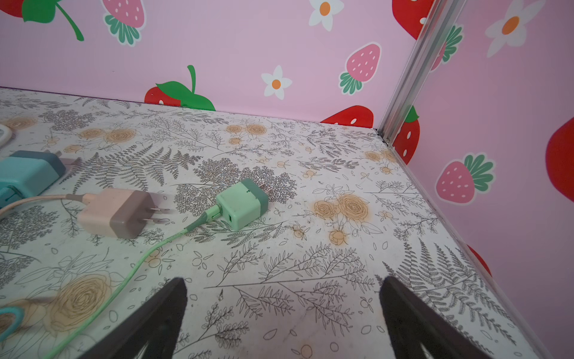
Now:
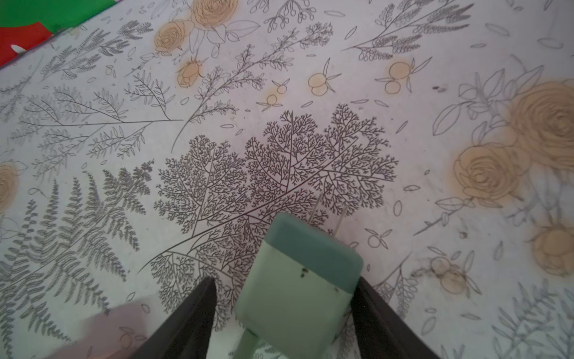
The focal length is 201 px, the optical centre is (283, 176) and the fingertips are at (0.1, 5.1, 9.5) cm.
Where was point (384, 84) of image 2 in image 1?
[303, 174]
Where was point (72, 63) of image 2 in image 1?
[187, 117]
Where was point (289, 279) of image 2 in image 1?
[242, 191]
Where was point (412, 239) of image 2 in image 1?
[290, 216]
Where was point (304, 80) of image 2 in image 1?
[276, 161]
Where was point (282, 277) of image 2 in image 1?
[239, 190]
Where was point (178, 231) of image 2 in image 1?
[199, 180]
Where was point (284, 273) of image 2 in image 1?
[241, 189]
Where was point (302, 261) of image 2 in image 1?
[248, 188]
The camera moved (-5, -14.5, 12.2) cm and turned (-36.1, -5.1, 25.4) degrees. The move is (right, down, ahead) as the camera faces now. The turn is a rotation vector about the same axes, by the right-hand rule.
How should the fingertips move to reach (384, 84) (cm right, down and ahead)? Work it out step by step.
Same point in image 1: (303, 174)
Lens distortion: small
Without the rotation = (303, 174) rotated by (36.1, 5.1, -25.4) degrees = (292, 13)
Shift in x = 292 - 384 = -92 px
Pixels from centre = 292 - 283 = 9 px
Depth = (focal length * move right - pixels from centre * move ahead) / shift = (201 * (-5) - 9 * 12.2) / (-92) = (-1005 - 109.8) / (-92) = -1114.8 / (-92) = 12.1 cm
Right of the camera: about 6.1 cm
Down from the camera: about -5.2 cm
From the fingertips = (right, down, depth) - fingertips = (6.1, -5.2, 12.1) - (0.1, 5.1, 9.5) = (6.0, -10.3, 2.6) cm
Would closing now pinch that exact spot? no
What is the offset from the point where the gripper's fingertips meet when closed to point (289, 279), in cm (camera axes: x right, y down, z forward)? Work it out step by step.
Same point in image 1: (242, 191)
Lens distortion: small
Without the rotation = (242, 191) rotated by (36.1, 5.1, -25.4) degrees = (237, 73)
Shift in y = 73 - 279 = -206 px
Pixels from centre = 73 - 176 = -103 px
Depth = (focal length * move down - pixels from centre * move ahead) / shift = (201 * (-14.5) - (-103) * 12.2) / (-206) = (-2914.5 - (-1256.6)) / (-206) = -1657.9 / (-206) = 8.0 cm
Right of the camera: about 0.2 cm
Down from the camera: about 3.8 cm
From the fingertips = (right, down, depth) - fingertips = (0.2, 3.8, 8.0) - (0.1, 5.1, 9.5) = (0.1, -1.3, -1.5) cm
Would closing now pinch that exact spot? maybe
